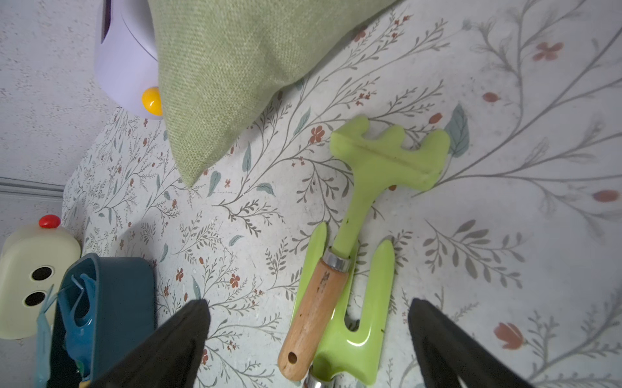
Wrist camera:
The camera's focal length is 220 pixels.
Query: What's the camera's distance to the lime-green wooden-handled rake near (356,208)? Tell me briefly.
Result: The depth is 14.7 centimeters.
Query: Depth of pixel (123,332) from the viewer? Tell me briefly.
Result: Approximately 25.5 centimeters.
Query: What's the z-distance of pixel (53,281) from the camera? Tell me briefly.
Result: Maybe 45.9 centimeters.
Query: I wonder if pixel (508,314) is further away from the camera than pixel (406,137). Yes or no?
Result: no
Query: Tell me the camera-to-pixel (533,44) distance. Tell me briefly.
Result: I'd say 13.0 centimeters.
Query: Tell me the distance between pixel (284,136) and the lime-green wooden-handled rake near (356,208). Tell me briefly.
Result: The distance is about 11.4 centimeters.
